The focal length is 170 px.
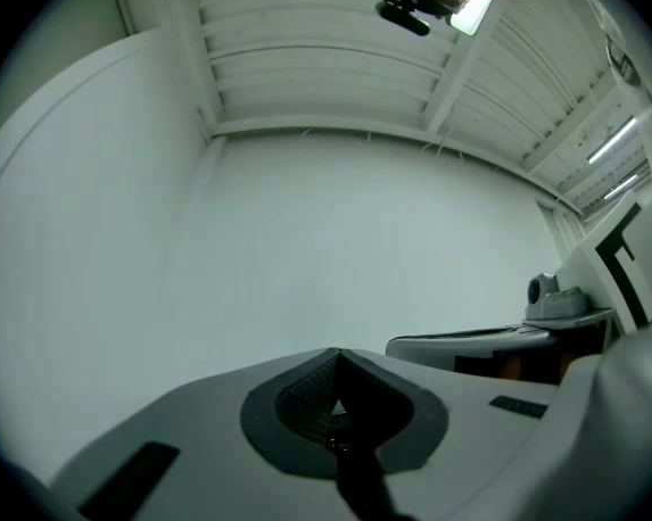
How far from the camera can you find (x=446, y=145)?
133.3cm

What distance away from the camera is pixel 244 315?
2.636 feet

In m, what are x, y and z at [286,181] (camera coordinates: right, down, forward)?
(-0.281, -0.553, 1.135)

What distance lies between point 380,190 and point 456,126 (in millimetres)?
1364

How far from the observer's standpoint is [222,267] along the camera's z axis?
871 mm

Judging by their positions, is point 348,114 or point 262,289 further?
point 348,114

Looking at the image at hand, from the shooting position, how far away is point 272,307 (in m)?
0.837

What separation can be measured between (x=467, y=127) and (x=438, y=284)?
6.043 ft

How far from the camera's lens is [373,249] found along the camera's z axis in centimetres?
100.4

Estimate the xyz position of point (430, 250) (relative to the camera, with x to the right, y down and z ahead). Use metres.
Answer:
(0.697, -0.069, 1.030)

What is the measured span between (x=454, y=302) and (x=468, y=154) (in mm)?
1794

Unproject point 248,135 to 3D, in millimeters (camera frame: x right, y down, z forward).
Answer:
(-717, -1140, 1319)

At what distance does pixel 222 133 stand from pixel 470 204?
2301 millimetres

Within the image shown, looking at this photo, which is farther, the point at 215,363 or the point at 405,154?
the point at 405,154

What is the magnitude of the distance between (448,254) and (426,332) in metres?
0.575

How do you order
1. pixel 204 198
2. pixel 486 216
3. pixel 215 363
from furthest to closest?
pixel 486 216 > pixel 204 198 > pixel 215 363

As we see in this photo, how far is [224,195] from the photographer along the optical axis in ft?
3.419

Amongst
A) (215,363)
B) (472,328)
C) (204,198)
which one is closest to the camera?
(215,363)

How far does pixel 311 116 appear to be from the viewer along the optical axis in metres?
1.176

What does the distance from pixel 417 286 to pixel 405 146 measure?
4.539 ft

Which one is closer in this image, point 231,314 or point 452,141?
point 231,314

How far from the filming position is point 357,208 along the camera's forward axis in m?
1.101

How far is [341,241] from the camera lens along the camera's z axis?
1.008 meters
